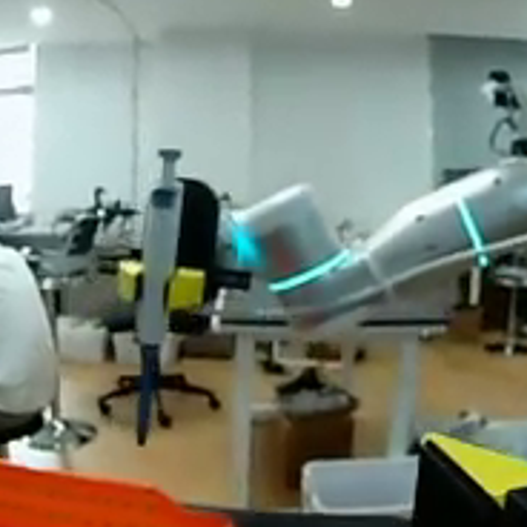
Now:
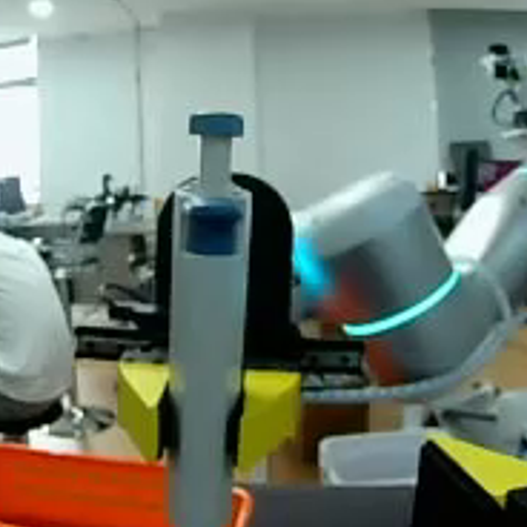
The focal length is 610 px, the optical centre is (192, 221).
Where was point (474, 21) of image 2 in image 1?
[475, 49]
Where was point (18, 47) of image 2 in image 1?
[17, 54]
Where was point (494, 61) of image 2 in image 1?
[494, 88]
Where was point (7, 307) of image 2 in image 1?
out of view
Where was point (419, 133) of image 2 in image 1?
[414, 159]
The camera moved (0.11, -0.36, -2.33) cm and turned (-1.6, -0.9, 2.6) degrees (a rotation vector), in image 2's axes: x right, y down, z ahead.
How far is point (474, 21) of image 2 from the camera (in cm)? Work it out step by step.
Same point in image 1: (475, 49)
Lens distortion: too large to triangulate
Estimated depth ≈ 491.3 cm
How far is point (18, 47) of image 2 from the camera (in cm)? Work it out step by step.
Same point in image 1: (17, 54)
Lens distortion: too large to triangulate
Estimated depth ≈ 567.2 cm
